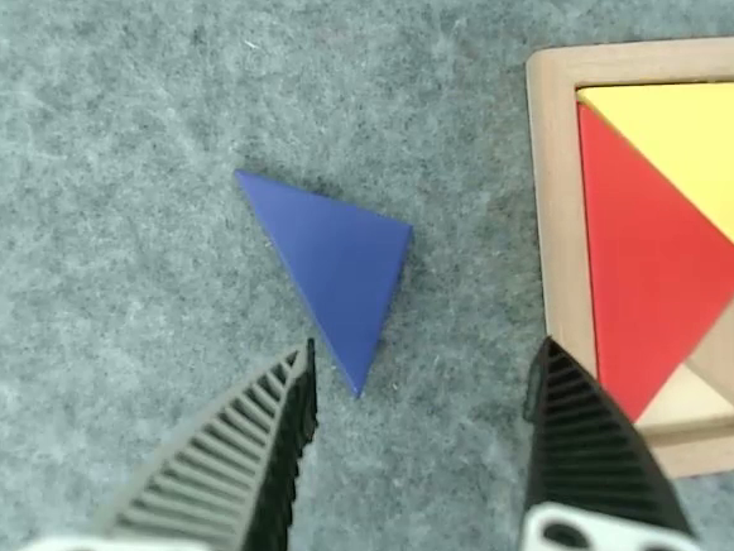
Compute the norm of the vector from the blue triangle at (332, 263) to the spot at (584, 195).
71 mm
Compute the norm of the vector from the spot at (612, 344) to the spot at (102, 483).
142 mm
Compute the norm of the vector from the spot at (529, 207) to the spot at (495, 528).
92 mm
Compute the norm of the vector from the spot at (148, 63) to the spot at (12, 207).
51 mm
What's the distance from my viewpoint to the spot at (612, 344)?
156 mm
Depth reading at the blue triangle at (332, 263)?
147 mm
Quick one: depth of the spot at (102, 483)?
151 mm
